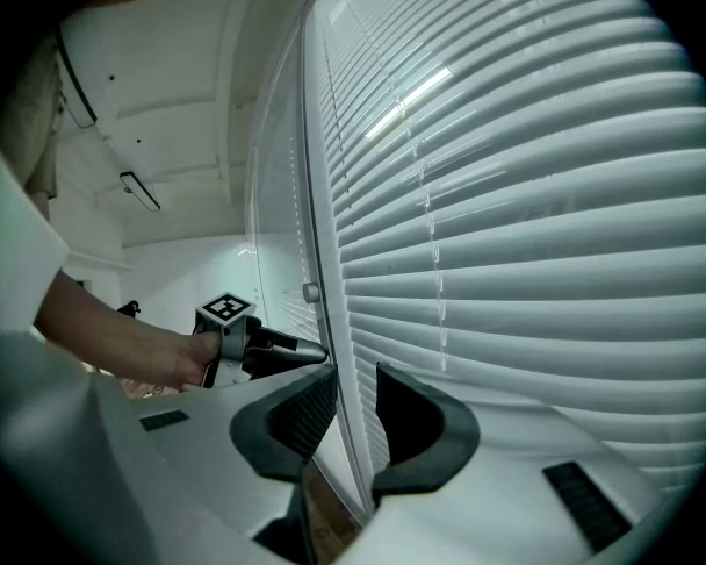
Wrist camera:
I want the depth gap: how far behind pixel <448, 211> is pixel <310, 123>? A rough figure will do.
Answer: 13 cm
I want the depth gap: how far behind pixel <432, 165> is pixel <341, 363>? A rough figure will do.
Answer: 15 cm
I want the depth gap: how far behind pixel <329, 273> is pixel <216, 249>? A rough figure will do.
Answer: 229 cm
